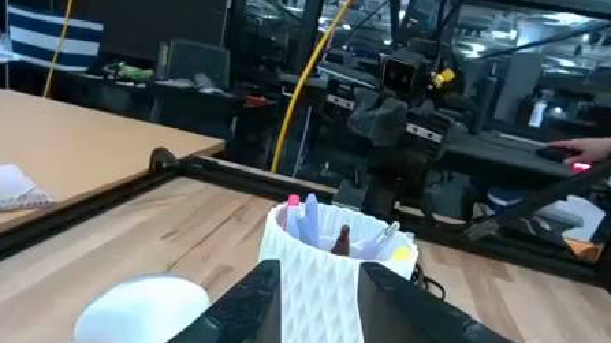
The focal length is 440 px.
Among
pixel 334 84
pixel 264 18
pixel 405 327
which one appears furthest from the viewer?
pixel 264 18

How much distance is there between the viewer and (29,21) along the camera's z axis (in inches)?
83.08

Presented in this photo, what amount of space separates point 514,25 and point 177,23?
2020 millimetres

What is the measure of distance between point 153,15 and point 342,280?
245.0 cm

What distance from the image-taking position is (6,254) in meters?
0.42

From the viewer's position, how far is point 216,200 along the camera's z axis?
702mm

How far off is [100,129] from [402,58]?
746 mm

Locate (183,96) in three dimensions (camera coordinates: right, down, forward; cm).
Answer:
(-62.7, -38.3, 225.6)

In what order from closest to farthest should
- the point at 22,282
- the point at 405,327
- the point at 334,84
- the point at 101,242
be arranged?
the point at 405,327 → the point at 22,282 → the point at 101,242 → the point at 334,84

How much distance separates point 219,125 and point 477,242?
5.936 ft

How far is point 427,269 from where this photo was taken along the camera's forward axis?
0.59m

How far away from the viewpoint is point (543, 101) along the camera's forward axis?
2.92 m

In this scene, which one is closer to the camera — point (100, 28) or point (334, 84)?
point (334, 84)

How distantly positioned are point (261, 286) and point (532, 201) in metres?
0.75

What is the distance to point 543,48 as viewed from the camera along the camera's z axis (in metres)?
2.90

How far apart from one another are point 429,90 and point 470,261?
250 mm

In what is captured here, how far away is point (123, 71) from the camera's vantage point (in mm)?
2293

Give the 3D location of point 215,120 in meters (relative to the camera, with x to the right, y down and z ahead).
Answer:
(-0.479, -0.263, 2.320)

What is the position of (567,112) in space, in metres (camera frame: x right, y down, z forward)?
(1.618, -0.358, 2.904)

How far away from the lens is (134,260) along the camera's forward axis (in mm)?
461

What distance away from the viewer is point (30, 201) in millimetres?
551

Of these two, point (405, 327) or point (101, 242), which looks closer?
point (405, 327)
